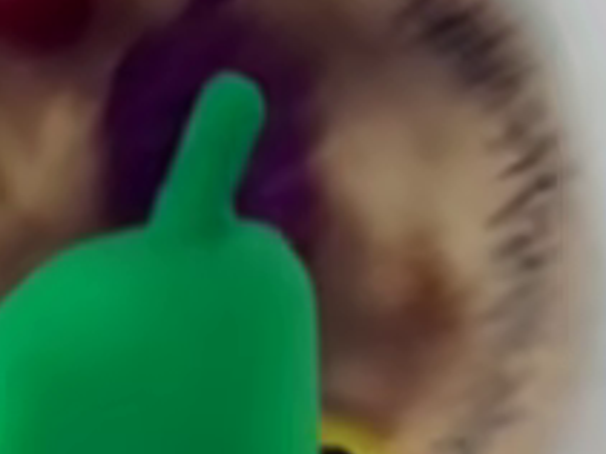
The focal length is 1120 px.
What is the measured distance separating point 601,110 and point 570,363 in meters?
0.082

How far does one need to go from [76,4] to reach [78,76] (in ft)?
0.102

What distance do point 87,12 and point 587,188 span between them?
170 millimetres

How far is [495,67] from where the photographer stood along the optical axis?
0.346 meters

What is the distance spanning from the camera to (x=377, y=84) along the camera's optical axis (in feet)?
1.158

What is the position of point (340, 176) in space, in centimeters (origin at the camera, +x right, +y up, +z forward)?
(1.2, 1.6, 35.7)

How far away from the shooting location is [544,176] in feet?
1.131

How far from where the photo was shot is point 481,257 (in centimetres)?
34.8

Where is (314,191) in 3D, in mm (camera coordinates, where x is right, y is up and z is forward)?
(4, 11, 357)

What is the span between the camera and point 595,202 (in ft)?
1.170

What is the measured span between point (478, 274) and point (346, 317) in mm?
44

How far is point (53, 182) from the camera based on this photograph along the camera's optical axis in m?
0.361

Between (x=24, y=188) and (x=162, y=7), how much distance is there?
0.247 ft

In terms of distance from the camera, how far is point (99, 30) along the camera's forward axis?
0.360 meters

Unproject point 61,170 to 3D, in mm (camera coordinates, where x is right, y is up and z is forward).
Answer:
(-79, 18, 360)

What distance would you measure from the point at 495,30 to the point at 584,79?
3.6 cm

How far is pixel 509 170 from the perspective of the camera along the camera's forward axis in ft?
1.137

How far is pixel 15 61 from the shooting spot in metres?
0.361
